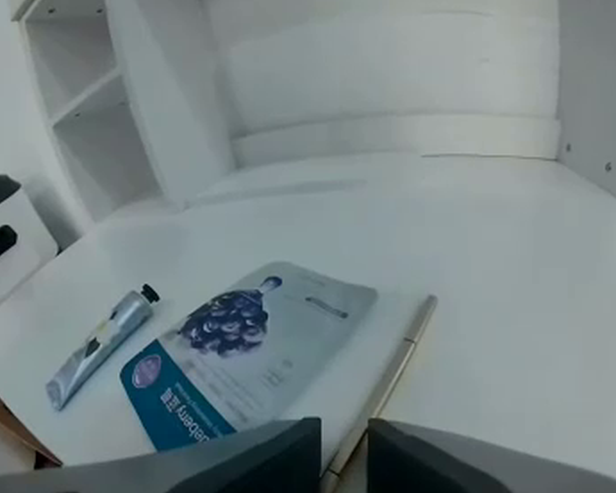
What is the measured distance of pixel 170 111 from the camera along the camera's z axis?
438mm

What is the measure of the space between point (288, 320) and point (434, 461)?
0.396ft

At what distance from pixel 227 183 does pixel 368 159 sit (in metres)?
0.272

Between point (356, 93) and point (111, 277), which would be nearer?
point (111, 277)

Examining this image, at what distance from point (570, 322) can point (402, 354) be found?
0.360 feet

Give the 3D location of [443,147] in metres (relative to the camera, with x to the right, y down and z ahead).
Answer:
(0.258, -0.200, 0.480)

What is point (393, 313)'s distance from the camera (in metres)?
0.155

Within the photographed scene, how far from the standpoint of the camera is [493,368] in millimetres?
106

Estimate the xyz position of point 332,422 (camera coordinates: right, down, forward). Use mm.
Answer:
(10, 78, 104)

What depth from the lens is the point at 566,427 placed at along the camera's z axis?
2.72 inches

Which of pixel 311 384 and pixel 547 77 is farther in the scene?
pixel 547 77

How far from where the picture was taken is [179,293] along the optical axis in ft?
0.744

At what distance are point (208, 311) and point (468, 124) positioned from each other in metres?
0.534

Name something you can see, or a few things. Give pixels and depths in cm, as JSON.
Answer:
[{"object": "pencil", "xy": [393, 376], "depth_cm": 11.8}]

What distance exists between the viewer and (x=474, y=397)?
0.097 metres

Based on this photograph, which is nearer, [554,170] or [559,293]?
[559,293]

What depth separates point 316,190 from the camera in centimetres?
39.3

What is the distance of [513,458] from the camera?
4.7 centimetres
